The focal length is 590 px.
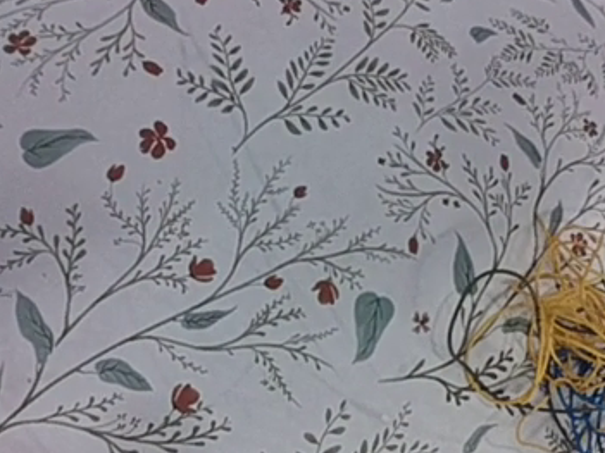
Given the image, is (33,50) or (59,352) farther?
(33,50)

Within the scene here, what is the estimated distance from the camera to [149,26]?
0.266m

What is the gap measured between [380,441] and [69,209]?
166mm

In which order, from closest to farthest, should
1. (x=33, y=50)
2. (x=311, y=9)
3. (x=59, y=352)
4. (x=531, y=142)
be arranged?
(x=59, y=352) < (x=33, y=50) < (x=311, y=9) < (x=531, y=142)

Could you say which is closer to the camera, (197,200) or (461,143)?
(197,200)

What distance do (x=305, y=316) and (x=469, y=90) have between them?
0.169 meters

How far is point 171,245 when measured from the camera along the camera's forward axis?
241 millimetres

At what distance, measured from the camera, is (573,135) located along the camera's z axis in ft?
1.146

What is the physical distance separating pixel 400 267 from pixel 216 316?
0.092 m

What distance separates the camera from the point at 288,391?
239 millimetres

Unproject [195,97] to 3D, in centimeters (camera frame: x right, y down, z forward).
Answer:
(-5.0, -5.9, 26.5)

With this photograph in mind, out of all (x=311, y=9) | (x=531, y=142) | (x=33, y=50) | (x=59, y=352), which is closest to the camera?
(x=59, y=352)

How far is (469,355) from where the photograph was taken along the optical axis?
275 mm

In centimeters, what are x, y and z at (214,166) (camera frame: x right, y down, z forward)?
(-3.9, -2.7, 25.8)

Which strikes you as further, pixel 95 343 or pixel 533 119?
pixel 533 119

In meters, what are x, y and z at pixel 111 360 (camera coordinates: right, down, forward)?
(-0.076, 0.051, 0.219)

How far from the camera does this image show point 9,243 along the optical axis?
21.8 cm

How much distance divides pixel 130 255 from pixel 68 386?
0.190 ft

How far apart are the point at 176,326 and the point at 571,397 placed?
0.212 meters

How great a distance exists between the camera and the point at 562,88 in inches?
14.12

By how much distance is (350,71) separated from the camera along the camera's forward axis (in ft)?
0.980

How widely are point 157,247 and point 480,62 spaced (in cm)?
22.0

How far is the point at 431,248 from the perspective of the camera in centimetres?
28.4
